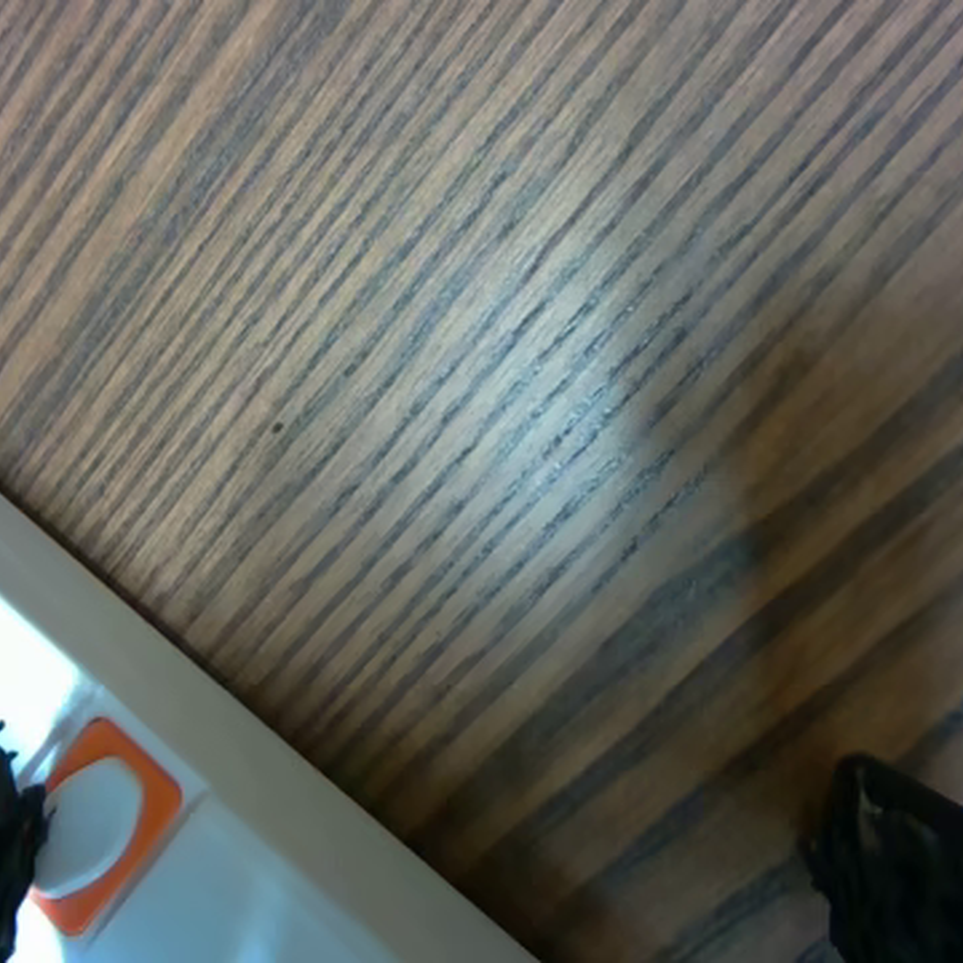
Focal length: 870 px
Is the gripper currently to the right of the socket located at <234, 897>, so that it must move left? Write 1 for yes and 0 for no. 1
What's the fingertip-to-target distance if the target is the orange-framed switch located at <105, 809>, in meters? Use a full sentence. The separation between the fingertips and the orange-framed switch located at <105, 809> measures 0.042m.
